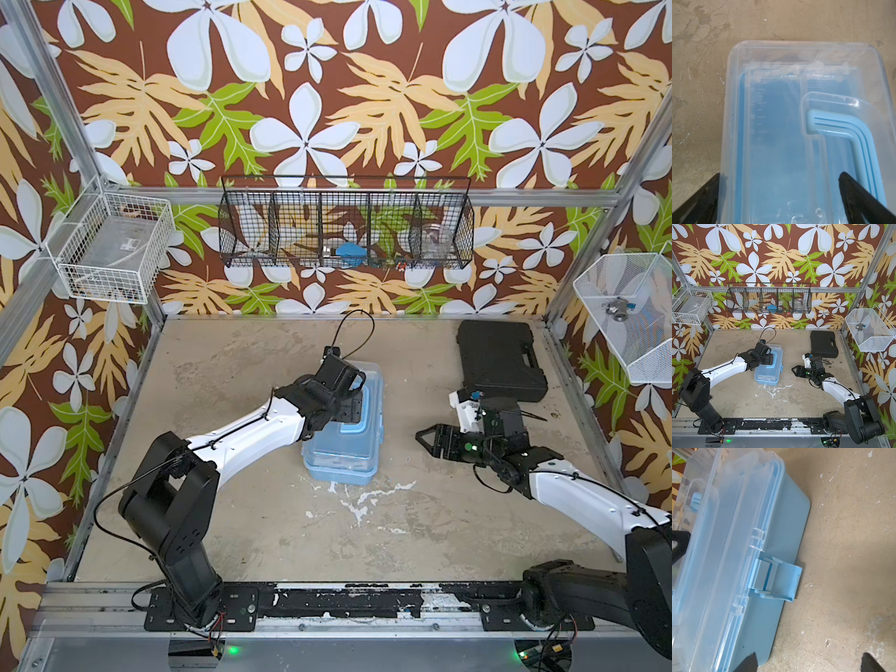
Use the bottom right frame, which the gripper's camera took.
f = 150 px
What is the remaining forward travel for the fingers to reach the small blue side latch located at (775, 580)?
0.107 meters
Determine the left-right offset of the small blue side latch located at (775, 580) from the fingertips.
0.040 meters to the left
